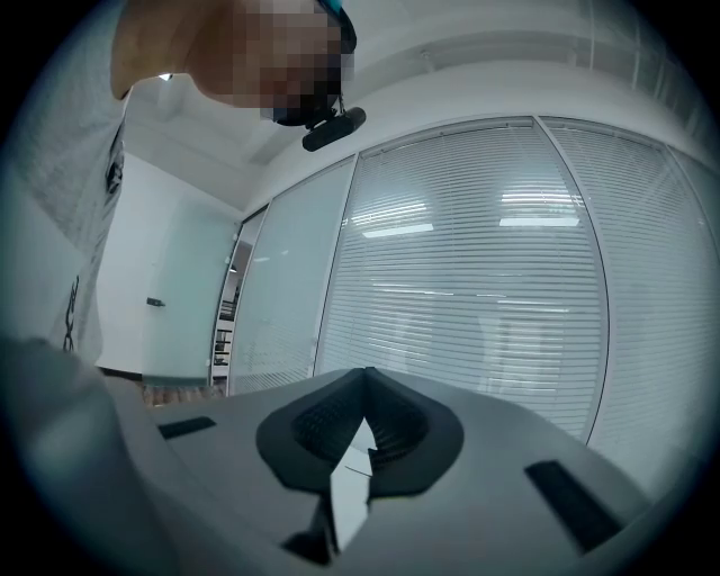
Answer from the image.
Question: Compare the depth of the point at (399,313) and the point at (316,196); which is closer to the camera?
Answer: the point at (399,313)

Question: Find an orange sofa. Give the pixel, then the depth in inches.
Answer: not in view

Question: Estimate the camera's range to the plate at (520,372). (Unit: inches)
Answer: no plate visible

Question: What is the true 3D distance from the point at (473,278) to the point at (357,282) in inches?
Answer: 18in

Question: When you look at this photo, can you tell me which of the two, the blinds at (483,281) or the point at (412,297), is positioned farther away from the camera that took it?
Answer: the point at (412,297)

